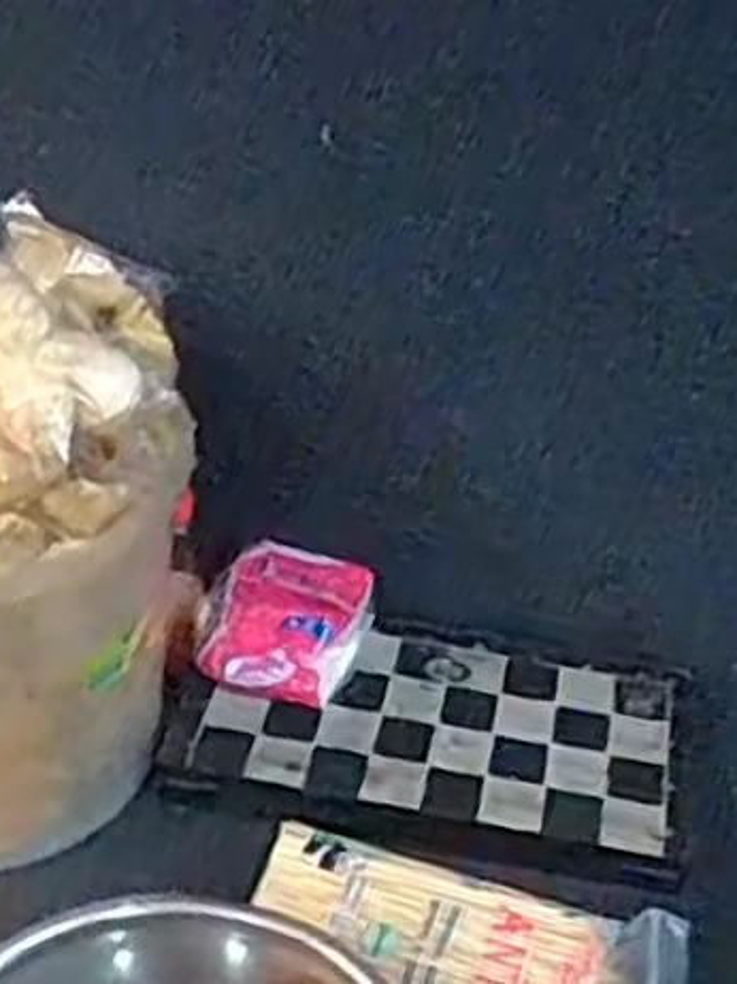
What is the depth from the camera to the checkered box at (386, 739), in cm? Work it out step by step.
Edges: (167, 697), (676, 780)
True span across the view ≈ 35.9 cm
Span in the image = sqrt((676 - 167)^2 + (780 - 697)^2) = 516 px
Focal length ≈ 1430 px
Distance = focal length * true span / span in the image = 1430 * 35.9 / 516 = 99.5 cm
